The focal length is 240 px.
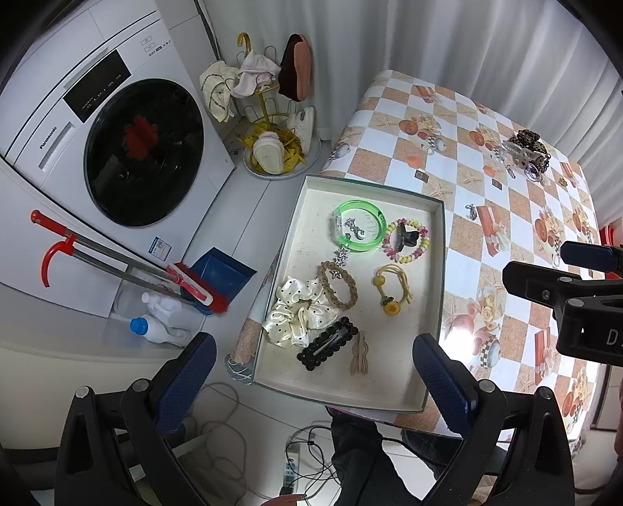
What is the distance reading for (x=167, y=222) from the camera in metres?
0.775

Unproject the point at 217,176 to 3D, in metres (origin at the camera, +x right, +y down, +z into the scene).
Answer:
(-0.438, -0.406, 0.970)

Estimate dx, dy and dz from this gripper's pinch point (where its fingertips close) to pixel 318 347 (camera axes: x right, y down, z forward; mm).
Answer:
(6, 67, 156)

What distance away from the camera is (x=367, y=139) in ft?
1.303

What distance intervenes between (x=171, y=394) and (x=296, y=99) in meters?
0.923

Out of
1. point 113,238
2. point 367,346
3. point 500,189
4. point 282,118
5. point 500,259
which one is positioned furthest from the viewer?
point 282,118

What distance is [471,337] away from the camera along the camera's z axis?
0.282 m

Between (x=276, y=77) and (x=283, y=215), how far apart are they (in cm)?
58.2

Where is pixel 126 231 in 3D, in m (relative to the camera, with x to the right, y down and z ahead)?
(-0.616, -0.115, 0.608)

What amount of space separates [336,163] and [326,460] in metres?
0.961

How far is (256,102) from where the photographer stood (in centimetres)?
100.8

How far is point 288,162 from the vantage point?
1.015 metres

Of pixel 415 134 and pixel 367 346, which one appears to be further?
pixel 415 134

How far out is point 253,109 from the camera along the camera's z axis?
3.520 ft

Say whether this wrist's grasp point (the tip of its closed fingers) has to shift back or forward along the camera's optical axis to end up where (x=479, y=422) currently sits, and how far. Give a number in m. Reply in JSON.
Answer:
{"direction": "back", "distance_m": 0.083}

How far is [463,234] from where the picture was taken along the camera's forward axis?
33.1cm

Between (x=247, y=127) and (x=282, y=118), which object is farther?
(x=247, y=127)

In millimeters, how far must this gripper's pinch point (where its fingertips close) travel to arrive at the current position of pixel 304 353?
174

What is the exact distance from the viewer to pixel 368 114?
1.388ft

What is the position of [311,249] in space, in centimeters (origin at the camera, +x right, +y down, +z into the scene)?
(-0.4, -2.3, 33.3)

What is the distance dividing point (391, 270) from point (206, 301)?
62.3 cm

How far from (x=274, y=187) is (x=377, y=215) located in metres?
0.836

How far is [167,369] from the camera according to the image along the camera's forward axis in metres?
0.073

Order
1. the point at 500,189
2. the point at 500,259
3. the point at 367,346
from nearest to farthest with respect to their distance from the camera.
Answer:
the point at 367,346 → the point at 500,259 → the point at 500,189

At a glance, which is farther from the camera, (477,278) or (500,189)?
(500,189)

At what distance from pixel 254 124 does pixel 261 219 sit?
0.628 m

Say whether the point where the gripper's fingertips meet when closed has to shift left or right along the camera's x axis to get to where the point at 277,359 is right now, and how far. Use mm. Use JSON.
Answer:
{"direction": "left", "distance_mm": 46}
